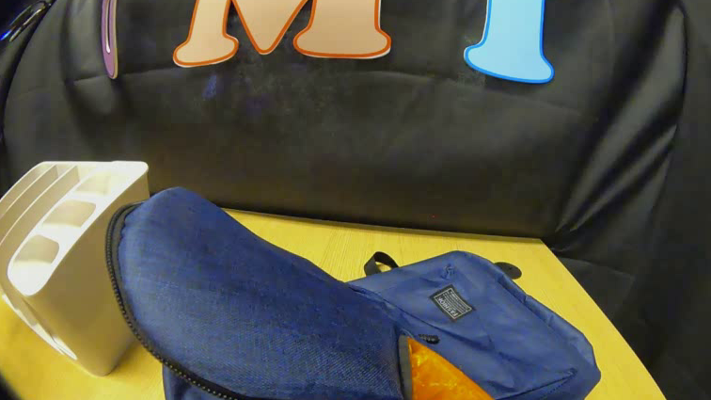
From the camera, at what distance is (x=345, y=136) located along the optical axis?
522 millimetres

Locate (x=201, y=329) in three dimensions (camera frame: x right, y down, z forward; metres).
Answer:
(-0.056, 0.050, 0.087)

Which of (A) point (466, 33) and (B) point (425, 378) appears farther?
(A) point (466, 33)

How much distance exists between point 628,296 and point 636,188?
35.7 centimetres

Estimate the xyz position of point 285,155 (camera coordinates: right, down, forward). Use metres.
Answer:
(-0.132, -0.093, 0.550)

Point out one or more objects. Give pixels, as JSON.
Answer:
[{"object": "schoolbag", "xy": [321, 320]}, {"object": "bookshelf", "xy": [69, 262]}]

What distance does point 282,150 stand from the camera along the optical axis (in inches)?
21.44

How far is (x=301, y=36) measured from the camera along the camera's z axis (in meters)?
0.437

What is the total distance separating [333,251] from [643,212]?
73.7 cm

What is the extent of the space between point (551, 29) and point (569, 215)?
445 mm

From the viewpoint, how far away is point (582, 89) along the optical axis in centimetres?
42.9

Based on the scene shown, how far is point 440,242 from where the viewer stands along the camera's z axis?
54.9 centimetres

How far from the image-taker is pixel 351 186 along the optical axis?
568 mm

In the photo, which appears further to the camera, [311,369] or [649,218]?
[649,218]

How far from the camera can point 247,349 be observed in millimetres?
87

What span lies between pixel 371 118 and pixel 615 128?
0.514 meters

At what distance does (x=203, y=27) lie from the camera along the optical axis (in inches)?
16.47

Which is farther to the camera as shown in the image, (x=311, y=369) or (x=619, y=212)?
(x=619, y=212)
